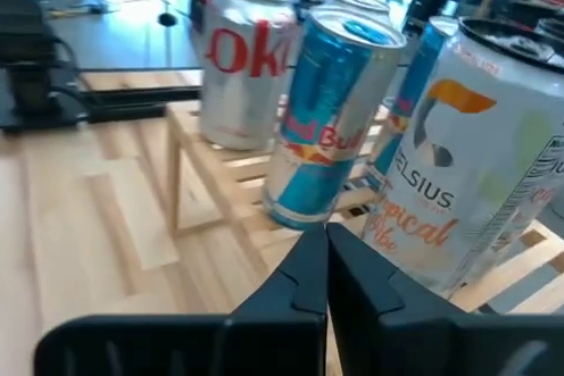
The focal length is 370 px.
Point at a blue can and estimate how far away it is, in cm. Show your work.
Position in the image: (331, 115)
Endpoints: (285, 109), (367, 130)
Apparent size = sqrt((367 - 285)^2 + (130 - 109)^2) = 85 px
Actual size: about 4.9 cm
Depth = focal length * actual size / apparent size = 370 * 4.9 / 85 = 21.3 cm
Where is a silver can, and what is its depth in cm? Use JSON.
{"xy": [241, 59], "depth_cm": 26.1}
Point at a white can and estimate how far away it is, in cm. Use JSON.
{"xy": [479, 161], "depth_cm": 13.3}
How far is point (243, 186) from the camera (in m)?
0.28
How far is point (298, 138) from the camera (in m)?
0.21
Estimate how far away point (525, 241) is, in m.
0.31
